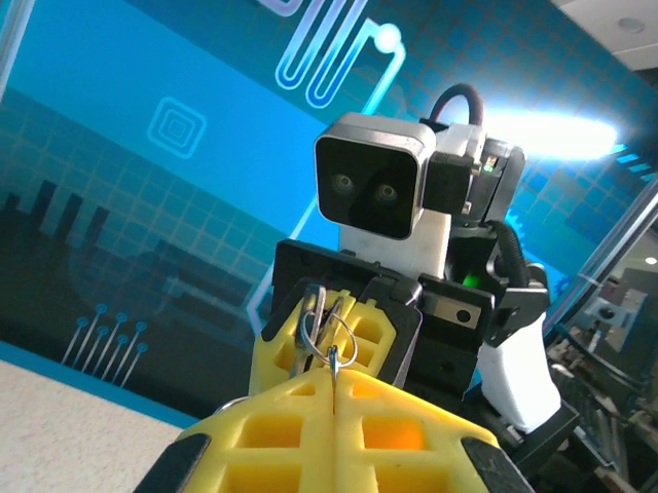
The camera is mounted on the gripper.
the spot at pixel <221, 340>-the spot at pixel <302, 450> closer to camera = the spot at pixel <302, 450>
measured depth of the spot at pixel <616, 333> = 730 millimeters
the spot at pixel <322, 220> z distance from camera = 680 millimeters
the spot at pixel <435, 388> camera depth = 182 millimeters
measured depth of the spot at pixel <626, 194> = 716 millimeters
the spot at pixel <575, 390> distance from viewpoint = 851 millimeters
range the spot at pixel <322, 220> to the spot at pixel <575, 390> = 669 millimeters
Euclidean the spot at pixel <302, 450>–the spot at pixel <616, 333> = 866 millimeters
